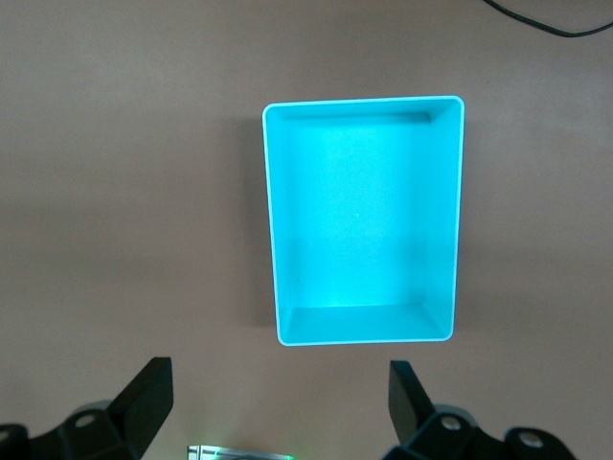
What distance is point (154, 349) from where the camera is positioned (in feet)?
2.070

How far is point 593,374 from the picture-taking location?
2.066ft

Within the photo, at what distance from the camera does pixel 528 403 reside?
0.644 m

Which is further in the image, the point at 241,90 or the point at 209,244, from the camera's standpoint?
the point at 209,244

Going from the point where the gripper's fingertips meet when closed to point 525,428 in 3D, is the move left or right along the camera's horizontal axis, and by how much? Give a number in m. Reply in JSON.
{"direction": "right", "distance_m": 0.071}

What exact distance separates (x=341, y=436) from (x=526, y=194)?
0.518m

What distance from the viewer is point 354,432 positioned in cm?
66.2

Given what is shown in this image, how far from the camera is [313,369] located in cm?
63.5

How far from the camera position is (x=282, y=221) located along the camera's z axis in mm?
536

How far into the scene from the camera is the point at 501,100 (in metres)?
0.534

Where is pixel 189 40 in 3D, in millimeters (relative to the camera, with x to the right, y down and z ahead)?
(-170, -271, 522)

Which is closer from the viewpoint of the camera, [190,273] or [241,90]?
[241,90]

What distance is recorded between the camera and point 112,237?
0.588m

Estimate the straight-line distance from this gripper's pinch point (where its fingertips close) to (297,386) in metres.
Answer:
0.523

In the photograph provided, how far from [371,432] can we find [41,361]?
593 mm

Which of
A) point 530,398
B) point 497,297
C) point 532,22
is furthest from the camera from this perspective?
point 530,398

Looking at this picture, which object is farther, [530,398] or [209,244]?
[530,398]

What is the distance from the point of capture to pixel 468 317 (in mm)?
609

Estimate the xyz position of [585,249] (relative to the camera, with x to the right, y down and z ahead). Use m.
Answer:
(0.438, 0.029, 0.581)

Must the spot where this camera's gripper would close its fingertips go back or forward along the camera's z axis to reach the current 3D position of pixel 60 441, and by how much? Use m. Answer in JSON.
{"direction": "back", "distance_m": 0.067}

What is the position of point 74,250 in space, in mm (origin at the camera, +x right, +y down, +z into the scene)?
(-379, 31, 594)

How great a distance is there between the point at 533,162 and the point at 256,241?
43.9 centimetres

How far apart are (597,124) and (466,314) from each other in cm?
34.4

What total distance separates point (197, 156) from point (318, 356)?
38.0 centimetres

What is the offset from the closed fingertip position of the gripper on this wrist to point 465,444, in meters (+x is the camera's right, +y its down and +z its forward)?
(0.051, -0.004, -0.068)

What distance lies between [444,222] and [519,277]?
197 millimetres

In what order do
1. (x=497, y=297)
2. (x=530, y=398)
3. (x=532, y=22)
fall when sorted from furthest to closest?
(x=530, y=398) → (x=497, y=297) → (x=532, y=22)
